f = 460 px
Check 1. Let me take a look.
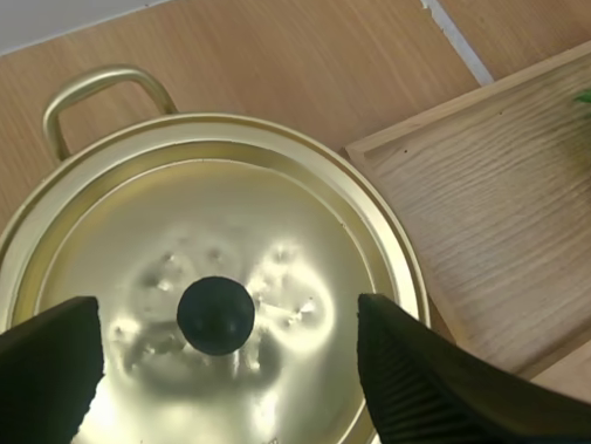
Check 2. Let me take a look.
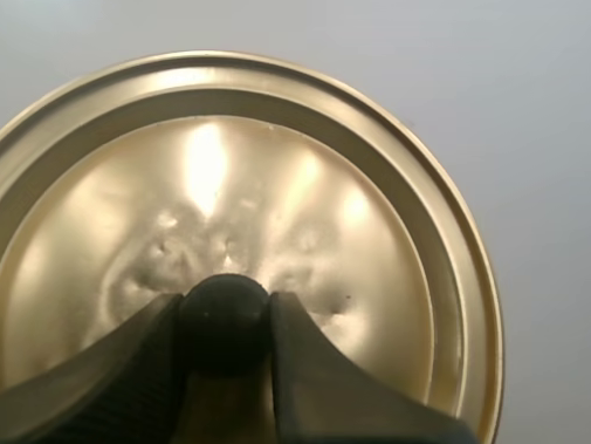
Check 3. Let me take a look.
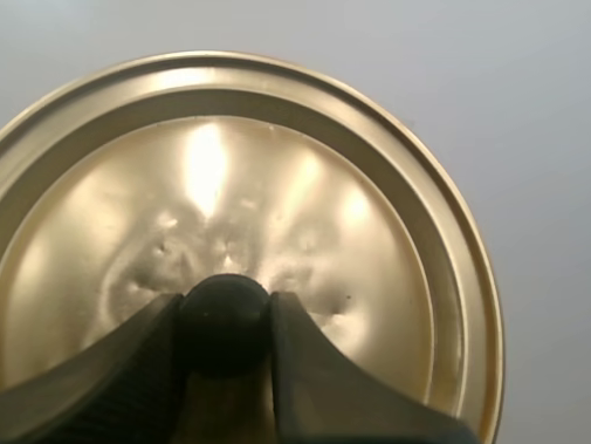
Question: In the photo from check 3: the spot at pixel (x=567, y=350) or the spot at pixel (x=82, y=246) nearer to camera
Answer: spot at pixel (x=82, y=246)

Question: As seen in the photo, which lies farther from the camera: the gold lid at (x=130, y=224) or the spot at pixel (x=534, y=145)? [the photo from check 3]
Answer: spot at pixel (x=534, y=145)

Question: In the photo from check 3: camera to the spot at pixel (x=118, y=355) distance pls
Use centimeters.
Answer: 8.6

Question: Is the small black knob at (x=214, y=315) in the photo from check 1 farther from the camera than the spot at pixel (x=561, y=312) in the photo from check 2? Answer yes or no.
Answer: no

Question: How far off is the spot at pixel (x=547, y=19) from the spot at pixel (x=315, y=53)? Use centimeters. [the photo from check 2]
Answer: 20.3

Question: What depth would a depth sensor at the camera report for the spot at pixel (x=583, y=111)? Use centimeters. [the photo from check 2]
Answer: 38.2

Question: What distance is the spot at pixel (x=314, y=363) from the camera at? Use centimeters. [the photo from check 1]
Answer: 17.4

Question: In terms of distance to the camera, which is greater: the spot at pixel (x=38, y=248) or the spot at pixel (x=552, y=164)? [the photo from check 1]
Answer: spot at pixel (x=552, y=164)

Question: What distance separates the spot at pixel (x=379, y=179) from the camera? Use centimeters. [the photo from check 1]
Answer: 27.2

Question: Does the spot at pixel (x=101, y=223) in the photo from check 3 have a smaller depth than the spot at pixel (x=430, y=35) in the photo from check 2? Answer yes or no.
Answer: yes

